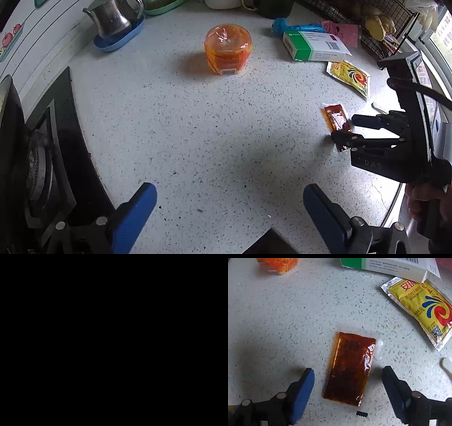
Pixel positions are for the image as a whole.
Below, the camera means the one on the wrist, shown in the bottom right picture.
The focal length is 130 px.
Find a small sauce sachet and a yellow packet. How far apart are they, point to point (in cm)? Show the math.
Small sauce sachet: pixel (350, 368), depth: about 11.5 cm
Yellow packet: pixel (424, 310), depth: about 11.9 cm
Difference in the image plane: about 9.8 cm
Depth difference = 11.9 - 11.5 = 0.4 cm
Total distance = sqrt(difference in the image plane^2 + depth difference^2) = sqrt(9.8^2 + 0.4^2) = 9.8 cm
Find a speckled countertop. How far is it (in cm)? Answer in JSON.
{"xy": [283, 323], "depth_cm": 13.7}
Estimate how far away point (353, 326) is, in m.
0.127
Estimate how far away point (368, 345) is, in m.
0.120
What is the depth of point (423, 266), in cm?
11.3
